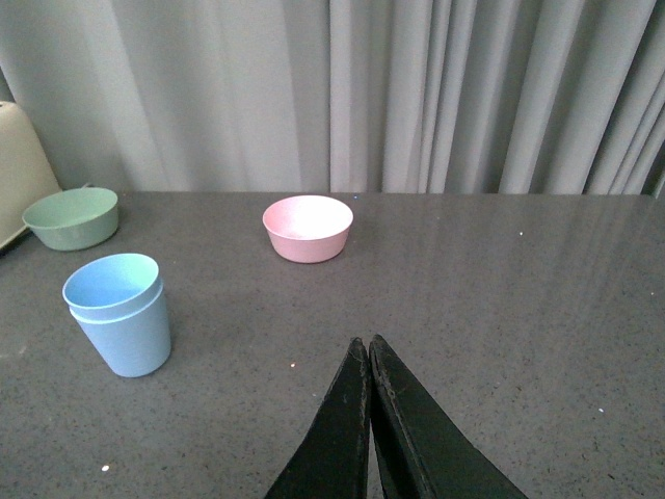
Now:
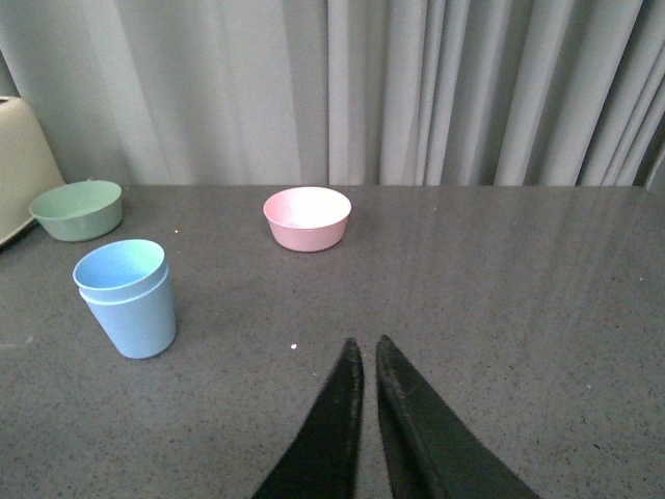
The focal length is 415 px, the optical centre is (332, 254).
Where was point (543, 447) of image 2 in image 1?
[555, 477]
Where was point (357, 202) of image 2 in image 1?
[359, 210]
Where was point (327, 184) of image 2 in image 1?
[329, 192]
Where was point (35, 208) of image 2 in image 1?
[28, 216]
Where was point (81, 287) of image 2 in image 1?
[71, 305]
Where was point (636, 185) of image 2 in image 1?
[644, 194]
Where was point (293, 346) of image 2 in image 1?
[292, 365]
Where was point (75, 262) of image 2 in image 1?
[67, 275]
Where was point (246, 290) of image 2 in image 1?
[245, 303]
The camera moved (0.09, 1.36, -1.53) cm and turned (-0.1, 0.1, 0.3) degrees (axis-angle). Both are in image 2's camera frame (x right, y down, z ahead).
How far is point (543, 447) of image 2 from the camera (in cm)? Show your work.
Match in image 1: (555, 477)
Lens distortion: small
Without the rotation = (555, 477) rotated by (0.1, -0.1, -0.3) degrees = (555, 475)
Disparity in y = 475 − 447 = 28 px
Pixels from centre = 475 − 254 = 221 px
Depth = (focal length × move down − pixels from centre × move ahead) / disparity = (415 × 1.36 − 221 × (-1.53)) / 28 = (564.4 − (-338.13)) / 28 = 902.53 / 28 = 32.2 cm
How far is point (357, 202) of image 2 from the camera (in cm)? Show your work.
Match in image 1: (359, 210)
Lens distortion: small
Without the rotation = (359, 210) rotated by (0.1, -0.1, -0.3) degrees = (358, 209)
Disparity in y = 209 − 202 = 7 px, too small to triangulate
Depth ≈ 69.0 cm
